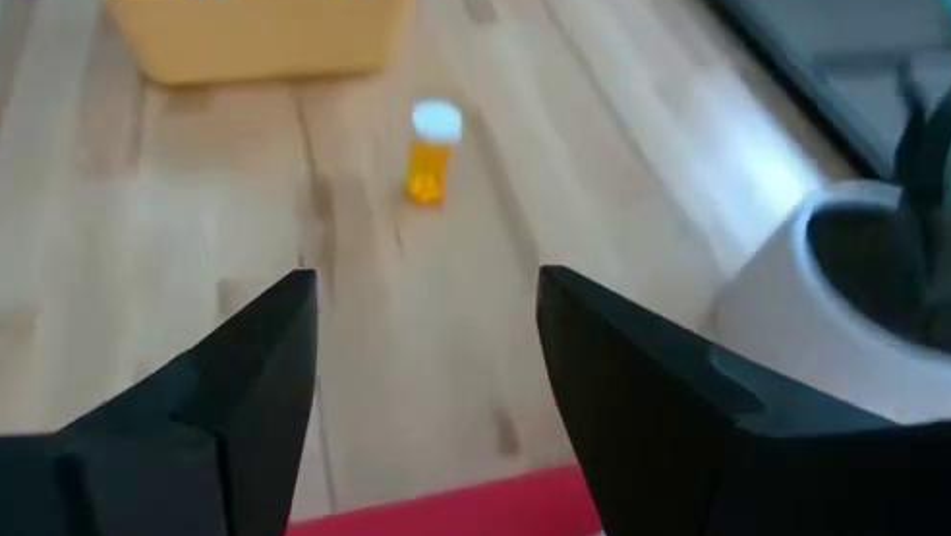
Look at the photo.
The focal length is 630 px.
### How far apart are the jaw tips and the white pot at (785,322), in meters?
Distance is 0.240m.

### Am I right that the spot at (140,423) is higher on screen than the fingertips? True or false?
False.

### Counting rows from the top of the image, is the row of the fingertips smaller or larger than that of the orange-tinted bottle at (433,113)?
The row number is larger for the fingertips.

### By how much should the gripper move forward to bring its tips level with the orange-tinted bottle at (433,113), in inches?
I'd say 8.9in.

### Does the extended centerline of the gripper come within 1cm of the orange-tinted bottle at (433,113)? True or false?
false

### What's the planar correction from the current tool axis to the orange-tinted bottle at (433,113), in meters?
Move the gripper 0.016m to the right and 0.021m down.

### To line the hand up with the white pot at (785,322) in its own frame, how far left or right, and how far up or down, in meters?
The alignment correction needed for the white pot at (785,322) in the gripper frame is 0.167m to the right and 0.095m down.

